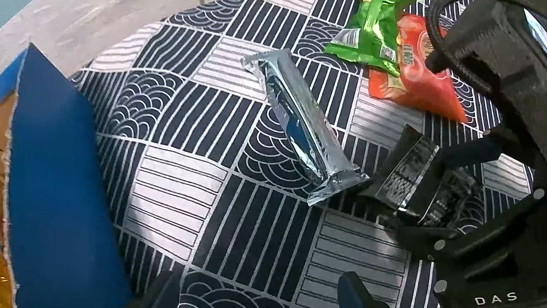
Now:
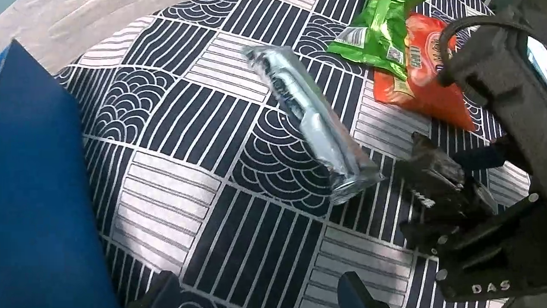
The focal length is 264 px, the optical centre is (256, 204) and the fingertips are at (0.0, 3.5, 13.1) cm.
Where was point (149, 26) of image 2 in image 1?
[157, 31]
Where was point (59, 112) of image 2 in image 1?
[73, 113]
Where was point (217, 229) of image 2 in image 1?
[223, 214]
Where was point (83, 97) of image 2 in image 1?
[95, 99]
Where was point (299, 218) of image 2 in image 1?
[300, 204]
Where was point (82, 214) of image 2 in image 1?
[96, 206]
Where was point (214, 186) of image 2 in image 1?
[221, 175]
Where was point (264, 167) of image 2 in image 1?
[267, 159]
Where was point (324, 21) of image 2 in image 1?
[321, 24]
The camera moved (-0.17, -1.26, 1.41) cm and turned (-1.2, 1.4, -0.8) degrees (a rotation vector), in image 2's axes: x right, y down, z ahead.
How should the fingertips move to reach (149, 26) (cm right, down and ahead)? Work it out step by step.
Match in image 1: (157, 31)
Lens distortion: too large to triangulate
Estimated depth ≈ 20.9 cm
Right of the camera ≈ -11.1 cm
Down from the camera ≈ -18.3 cm
From the fingertips = (right, down, depth) - fingertips = (-11.1, -18.3, 20.9) - (0.0, 3.5, 13.1) = (-11.1, -21.8, 7.8) cm
Would the fingertips close on that exact spot? no
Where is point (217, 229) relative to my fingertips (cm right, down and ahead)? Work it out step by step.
Match in image 1: (223, 214)
Lens distortion: small
Corrected for the turn = (223, 214) rotated by (1.2, -1.4, 0.8) degrees = (216, 208)
Disparity in y = 208 - 229 = -21 px
Pixels from centre = 208 - 204 = 4 px
Depth = (focal length × move down - pixels from centre × move ahead) / disparity = (264 × (-1.26) - 4 × 1.41) / (-21) = (-332.64 - 5.64) / (-21) = -338.28 / (-21) = 16.1 cm
Right of the camera = (x - centre x) × depth / focal length = (217 - 256) × 16.1 / 264 = -2.4 cm
Down from the camera = (y - centre y) × depth / focal length = (229 - 204) × 16.1 / 264 = 1.5 cm
From the fingertips = (right, down, depth) - fingertips = (-2.4, 1.5, 16.1) - (0.0, 3.5, 13.1) = (-2.4, -2.0, 3.0) cm
Would the fingertips close on that exact spot? no
